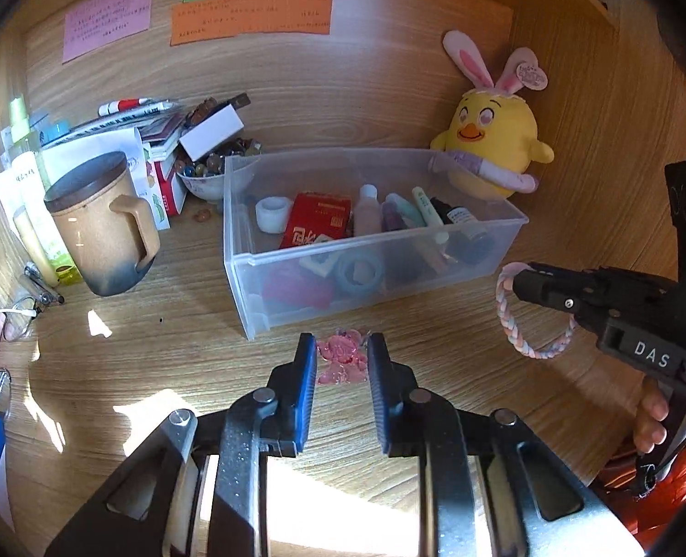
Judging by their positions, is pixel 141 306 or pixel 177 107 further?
pixel 177 107

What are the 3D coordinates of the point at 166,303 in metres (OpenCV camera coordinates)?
(-0.154, 0.023, 0.210)

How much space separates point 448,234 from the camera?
0.628 feet

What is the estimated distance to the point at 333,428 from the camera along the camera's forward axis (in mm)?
157

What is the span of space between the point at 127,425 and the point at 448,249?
10.79 inches

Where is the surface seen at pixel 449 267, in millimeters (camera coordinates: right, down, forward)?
(91, -9, 228)

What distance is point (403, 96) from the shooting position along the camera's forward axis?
0.359 meters

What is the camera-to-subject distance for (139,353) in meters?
0.172

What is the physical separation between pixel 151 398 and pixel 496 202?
13.74 inches

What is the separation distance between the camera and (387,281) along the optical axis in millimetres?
211

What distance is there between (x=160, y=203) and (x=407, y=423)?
0.318 metres

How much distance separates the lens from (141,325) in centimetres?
19.0

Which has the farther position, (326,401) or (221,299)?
(221,299)

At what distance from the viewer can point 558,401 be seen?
0.167m

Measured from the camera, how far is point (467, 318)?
8.95 inches

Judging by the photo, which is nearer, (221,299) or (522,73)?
(221,299)

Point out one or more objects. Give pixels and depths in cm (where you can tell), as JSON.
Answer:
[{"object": "desk", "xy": [169, 355], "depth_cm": 17.7}, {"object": "mug", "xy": [102, 225]}, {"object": "plush chick", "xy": [489, 144], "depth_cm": 30.5}, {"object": "bin", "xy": [370, 268], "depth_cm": 19.1}]

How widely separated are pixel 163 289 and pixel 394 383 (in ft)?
0.738
